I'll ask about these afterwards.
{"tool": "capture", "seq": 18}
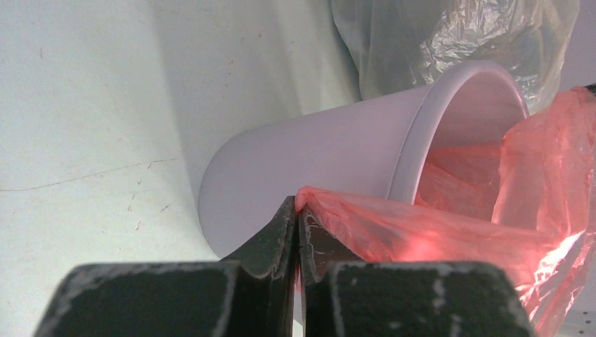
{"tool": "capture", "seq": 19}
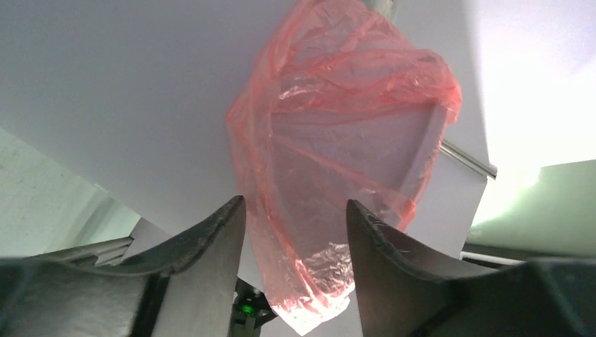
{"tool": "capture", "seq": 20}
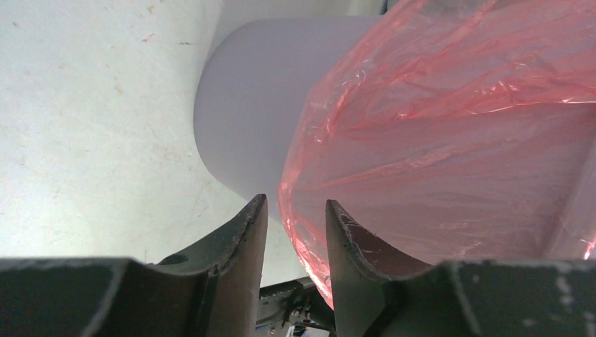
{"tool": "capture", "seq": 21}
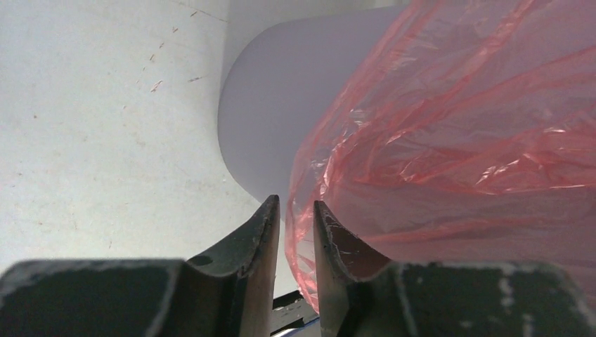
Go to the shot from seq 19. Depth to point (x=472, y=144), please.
approximately 845 mm

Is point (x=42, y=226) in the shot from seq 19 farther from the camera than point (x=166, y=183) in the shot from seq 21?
yes

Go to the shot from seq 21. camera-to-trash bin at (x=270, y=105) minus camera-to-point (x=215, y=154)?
approximately -56 mm

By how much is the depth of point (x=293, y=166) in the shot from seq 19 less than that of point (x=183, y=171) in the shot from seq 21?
107 mm

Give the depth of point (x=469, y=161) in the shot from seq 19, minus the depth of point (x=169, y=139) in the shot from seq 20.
566 mm

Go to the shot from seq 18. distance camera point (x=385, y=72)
approximately 403 mm

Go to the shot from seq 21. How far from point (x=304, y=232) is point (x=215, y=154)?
approximately 154 mm

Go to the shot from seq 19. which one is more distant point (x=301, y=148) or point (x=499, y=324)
point (x=301, y=148)

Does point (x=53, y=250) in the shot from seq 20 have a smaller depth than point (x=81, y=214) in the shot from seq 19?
yes

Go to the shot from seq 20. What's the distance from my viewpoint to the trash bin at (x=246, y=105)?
approximately 240 mm

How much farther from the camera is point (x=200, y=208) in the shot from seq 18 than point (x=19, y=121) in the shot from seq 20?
160 mm

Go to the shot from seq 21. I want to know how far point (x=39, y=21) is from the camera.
approximately 170 mm

